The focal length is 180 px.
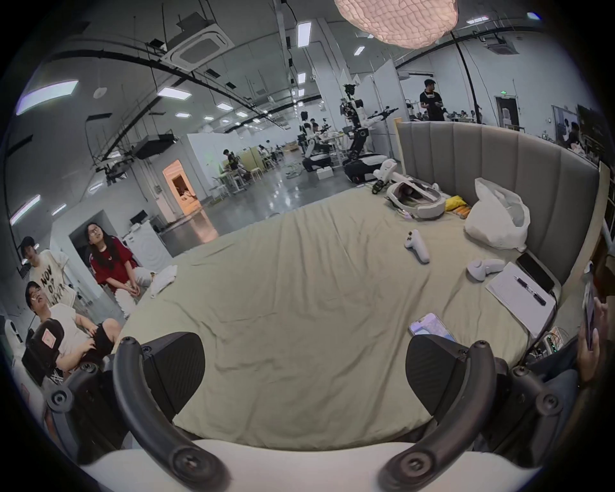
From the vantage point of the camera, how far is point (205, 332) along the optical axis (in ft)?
1.657

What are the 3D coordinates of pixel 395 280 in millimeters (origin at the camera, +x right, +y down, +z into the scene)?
(239, 94, 457)

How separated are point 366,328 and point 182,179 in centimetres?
806.5

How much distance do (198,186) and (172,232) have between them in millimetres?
2220

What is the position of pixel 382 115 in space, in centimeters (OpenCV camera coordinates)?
(103.0, -179.3, 193.5)

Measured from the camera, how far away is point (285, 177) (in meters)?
4.731

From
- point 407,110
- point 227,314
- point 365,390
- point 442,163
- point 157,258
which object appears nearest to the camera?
point 365,390

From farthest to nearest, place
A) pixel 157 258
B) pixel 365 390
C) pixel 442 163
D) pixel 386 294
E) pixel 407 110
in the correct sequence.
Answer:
pixel 157 258
pixel 407 110
pixel 442 163
pixel 386 294
pixel 365 390

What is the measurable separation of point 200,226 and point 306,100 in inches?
228.10

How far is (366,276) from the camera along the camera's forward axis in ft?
1.660

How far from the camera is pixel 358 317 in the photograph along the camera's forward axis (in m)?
0.409

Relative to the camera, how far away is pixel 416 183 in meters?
0.717

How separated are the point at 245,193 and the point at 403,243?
197.46 inches

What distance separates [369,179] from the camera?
2.487 m

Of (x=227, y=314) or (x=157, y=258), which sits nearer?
(x=227, y=314)

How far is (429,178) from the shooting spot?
2.604 feet

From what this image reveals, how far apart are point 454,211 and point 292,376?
799 millimetres

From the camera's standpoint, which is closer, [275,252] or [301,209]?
[275,252]

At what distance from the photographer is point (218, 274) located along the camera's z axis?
781 mm

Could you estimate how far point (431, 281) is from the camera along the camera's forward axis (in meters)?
0.406

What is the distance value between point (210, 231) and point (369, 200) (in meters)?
3.255

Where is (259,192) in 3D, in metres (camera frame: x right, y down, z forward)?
(-1.210, -1.344, 4.328)

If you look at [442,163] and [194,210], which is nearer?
[442,163]
